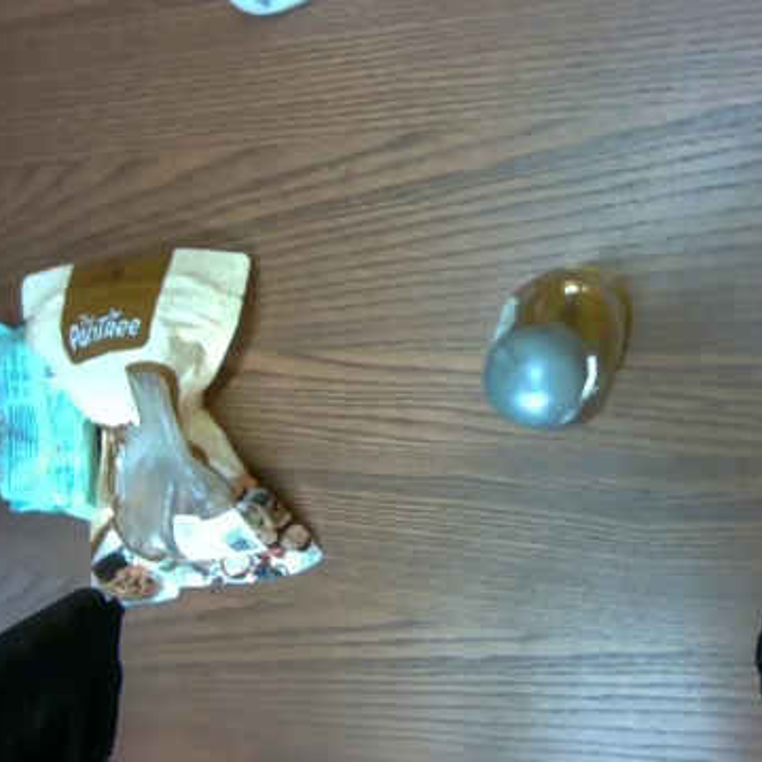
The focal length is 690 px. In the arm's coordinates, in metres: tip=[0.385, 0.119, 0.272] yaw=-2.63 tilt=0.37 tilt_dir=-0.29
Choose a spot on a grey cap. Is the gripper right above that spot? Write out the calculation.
Grey cap: at (536, 371)
Spot straight below the gripper: (559, 433)
Error right in the image ≈ -0.006 m
Error up in the image ≈ 0.020 m
Image right, in the arm's axes = (cos(yaw), sin(yaw)) = (cos(-2.63), sin(-2.63)) = (-0.872, -0.490)
Image up, in the arm's axes = (-sin(yaw), cos(yaw)) = (0.490, -0.872)
Move = error right × image right + error up × image up = -0.006 × (-0.872, -0.490) + 0.020 × (0.490, -0.872) = (0.015, -0.015) m
Goal = tip + move = (0.385, 0.119) + (0.015, -0.015) = (0.400, 0.104) m
Distance to move = √(0.015² + (-0.015)²) = 0.021 m
Lined up (within 0.02 m)? 0.021 ≥ 0.02, so no
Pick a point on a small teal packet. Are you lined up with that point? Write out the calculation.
Small teal packet: at (47, 434)
Spot straight below the gripper: (559, 433)
Error right in the image ≈ -0.342 m
Error up in the image ≈ -0.062 m
Image right, in the arm's axes = (cos(yaw), sin(yaw)) = (cos(-2.63), sin(-2.63)) = (-0.872, -0.490)
Image up, in the arm's axes = (-sin(yaw), cos(yaw)) = (0.490, -0.872)
Move = error right × image right + error up × image up = -0.342 × (-0.872, -0.490) + (-0.062) × (0.490, -0.872) = (0.268, 0.222) m
Goal = tip + move = (0.385, 0.119) + (0.268, 0.222) = (0.653, 0.341) m
Distance to move = √(0.268² + 0.222²) = 0.348 m
Lined up (within 0.02 m)? 0.348 ≥ 0.02, so no
